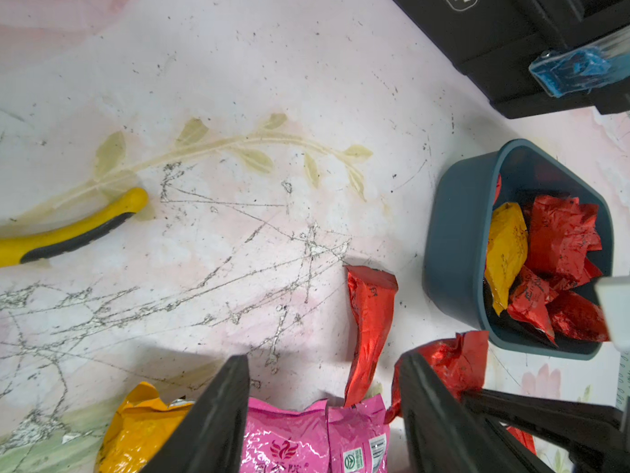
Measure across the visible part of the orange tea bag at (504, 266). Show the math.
True size ~ 10.9 cm
Edges: (500, 312), (512, 202)
Apparent size = sqrt((512 - 500)**2 + (312 - 202)**2) = 111 px
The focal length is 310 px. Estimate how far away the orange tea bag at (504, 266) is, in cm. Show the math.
Depth = focal length * true size / apparent size = 310 * 10.9 / 111 = 30.4 cm
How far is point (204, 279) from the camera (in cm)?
19.3
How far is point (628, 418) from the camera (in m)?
0.160
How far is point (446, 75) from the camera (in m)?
0.312
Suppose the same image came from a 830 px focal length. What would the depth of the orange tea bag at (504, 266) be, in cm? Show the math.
Depth = focal length * true size / apparent size = 830 * 10.9 / 111 = 81.5 cm
